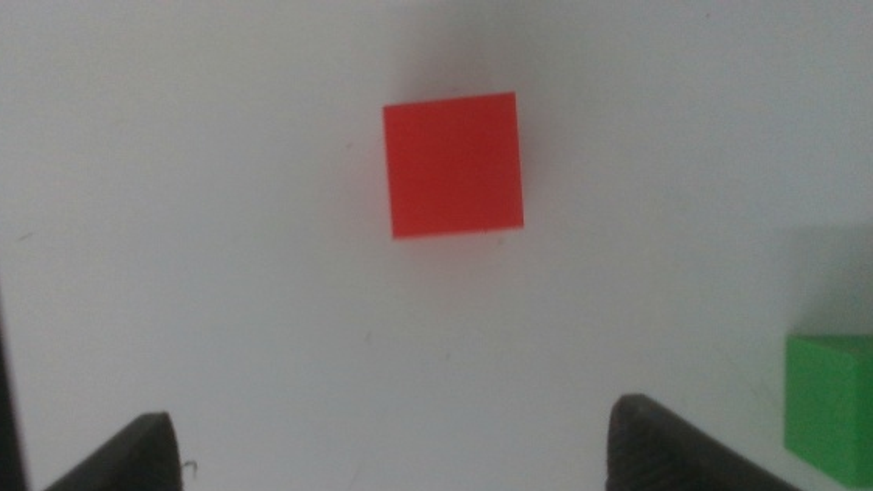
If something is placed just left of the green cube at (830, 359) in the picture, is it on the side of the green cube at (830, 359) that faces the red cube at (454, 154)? yes
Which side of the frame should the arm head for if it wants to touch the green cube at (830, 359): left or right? right
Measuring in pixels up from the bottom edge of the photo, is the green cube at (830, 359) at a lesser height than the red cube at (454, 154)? yes
